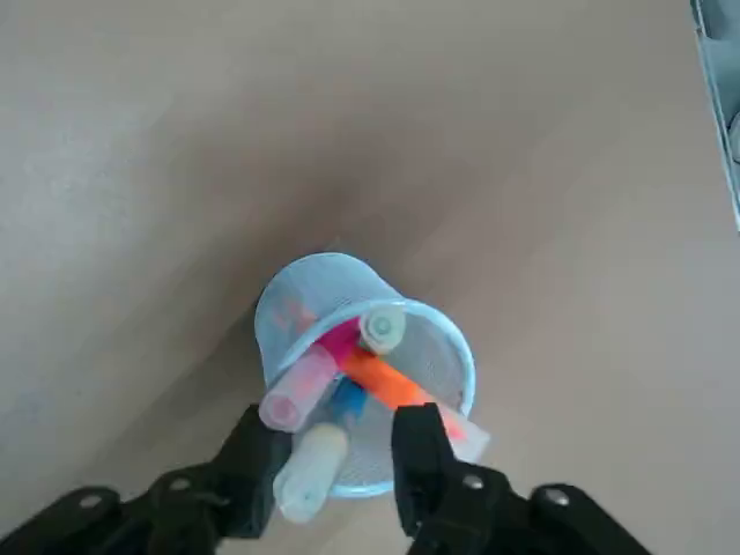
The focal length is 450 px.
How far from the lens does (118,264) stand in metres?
0.224

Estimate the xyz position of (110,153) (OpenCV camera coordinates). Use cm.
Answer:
(-12.4, -6.1, 21.0)

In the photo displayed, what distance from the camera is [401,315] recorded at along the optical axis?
16.1cm

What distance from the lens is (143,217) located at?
0.727ft

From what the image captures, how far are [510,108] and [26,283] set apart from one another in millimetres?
277

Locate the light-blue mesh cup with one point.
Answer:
(283,319)

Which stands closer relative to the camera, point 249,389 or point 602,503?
point 249,389

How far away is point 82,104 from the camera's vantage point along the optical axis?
0.201 meters

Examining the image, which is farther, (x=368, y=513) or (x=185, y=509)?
(x=368, y=513)

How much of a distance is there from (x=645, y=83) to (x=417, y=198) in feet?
0.580

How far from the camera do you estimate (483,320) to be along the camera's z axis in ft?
1.002

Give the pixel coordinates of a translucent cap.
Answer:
(309, 472)

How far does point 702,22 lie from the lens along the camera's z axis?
0.951 feet

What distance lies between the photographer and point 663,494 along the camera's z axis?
1.415 ft

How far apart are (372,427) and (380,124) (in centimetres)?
16.1

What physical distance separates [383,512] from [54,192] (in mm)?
287

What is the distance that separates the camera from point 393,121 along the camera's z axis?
248mm

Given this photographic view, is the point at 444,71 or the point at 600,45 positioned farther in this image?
the point at 600,45

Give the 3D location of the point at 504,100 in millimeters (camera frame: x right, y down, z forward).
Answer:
(78, -109, 266)
